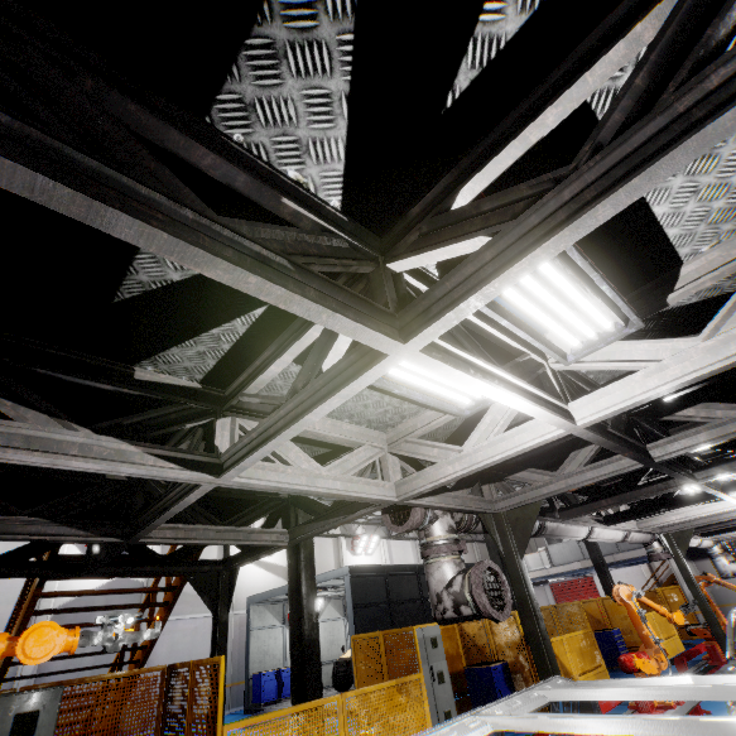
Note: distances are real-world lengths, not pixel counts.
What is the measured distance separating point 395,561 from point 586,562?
42.2 ft

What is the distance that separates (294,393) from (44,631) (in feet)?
7.47

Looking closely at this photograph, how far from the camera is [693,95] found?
1.32 metres

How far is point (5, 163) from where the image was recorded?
3.42 ft

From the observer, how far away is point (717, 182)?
2431 mm

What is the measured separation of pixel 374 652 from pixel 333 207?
9.50m

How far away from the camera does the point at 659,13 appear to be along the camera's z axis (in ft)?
4.93

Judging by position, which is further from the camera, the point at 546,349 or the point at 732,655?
the point at 732,655

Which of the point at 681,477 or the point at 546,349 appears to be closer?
the point at 546,349

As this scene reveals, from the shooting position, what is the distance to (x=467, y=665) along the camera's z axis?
33.9 ft

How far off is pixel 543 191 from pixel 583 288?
3.71 ft

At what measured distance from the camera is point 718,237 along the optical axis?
2.83 metres

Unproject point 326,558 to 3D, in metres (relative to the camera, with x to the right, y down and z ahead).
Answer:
(-2.74, 12.49, 26.29)

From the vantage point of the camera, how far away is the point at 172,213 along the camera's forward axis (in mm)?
1384

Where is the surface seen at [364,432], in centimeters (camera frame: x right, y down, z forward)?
(-4, 73, 456)

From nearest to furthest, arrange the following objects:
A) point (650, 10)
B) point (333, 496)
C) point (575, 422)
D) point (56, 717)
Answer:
point (650, 10), point (575, 422), point (333, 496), point (56, 717)

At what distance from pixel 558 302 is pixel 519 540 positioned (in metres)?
3.84

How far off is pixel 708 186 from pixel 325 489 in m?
3.53

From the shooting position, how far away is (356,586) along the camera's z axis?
15363 millimetres

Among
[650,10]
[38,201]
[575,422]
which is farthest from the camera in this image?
[575,422]

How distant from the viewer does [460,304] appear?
1775 millimetres

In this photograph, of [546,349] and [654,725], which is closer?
[654,725]

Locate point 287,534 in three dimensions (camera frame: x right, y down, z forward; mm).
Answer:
(-1124, 2316, 5571)
